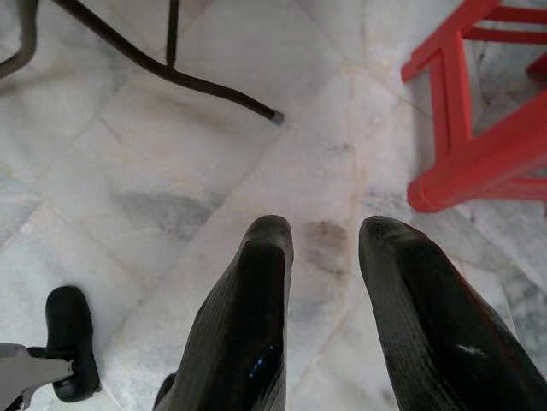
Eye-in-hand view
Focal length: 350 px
Q: Between the spot at column 410, row 38 and the spot at column 25, row 202, what's closest to the camera?
A: the spot at column 25, row 202
Q: nearer the camera? the spot at column 307, row 30 or the spot at column 78, row 220
A: the spot at column 78, row 220
Q: At what distance from the camera does the spot at column 121, row 360 appear?
A: about 24.5in
Q: Does the spot at column 387, row 92 appear deeper in the image than the spot at column 104, row 325? (Y/N)
A: Y
Q: How much is the distance from the spot at column 387, row 92 to the spot at column 25, row 202?
A: about 31.1in
Q: So how far is the spot at column 121, row 360 from the spot at column 410, row 38?
A: about 36.0in
Q: Measure the straight-line distance from the spot at column 307, row 30 to the spot at column 78, row 220.
A: about 25.2in
